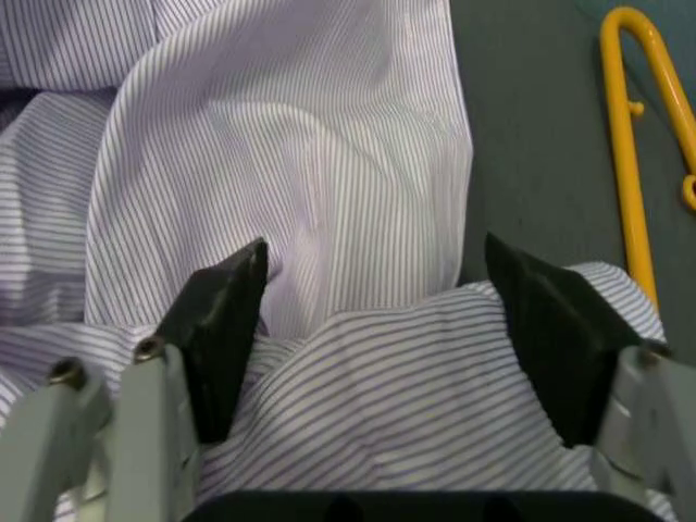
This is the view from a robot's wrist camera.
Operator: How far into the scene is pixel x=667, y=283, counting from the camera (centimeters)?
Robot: Estimated at 23.2 cm.
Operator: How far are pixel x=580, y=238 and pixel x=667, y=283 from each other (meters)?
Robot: ~0.067 m
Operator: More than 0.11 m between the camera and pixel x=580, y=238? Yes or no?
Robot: Yes.
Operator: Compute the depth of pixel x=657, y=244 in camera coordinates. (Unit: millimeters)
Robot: Close to 241 mm.
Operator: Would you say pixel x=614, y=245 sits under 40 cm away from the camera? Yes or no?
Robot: Yes.
